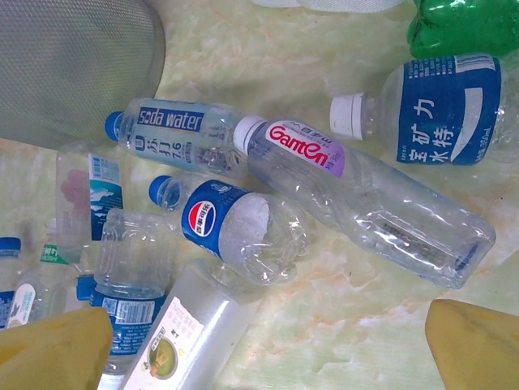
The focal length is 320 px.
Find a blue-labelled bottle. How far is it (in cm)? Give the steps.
Location: (179, 134)
Edges: (173, 166), (182, 102)
Size in pixels = √((182 − 173)² + (166 − 102)²) = 65 px
True size ≈ 5.4 cm
Distance = focal length × true size ÷ size in pixels = 320 × 5.4 ÷ 65 = 26.6 cm
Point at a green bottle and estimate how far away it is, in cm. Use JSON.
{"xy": [448, 28], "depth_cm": 17.8}
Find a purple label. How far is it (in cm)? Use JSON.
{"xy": [298, 138], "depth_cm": 21.2}
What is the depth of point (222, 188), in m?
0.241
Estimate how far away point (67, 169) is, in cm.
32.5
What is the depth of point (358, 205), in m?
0.189
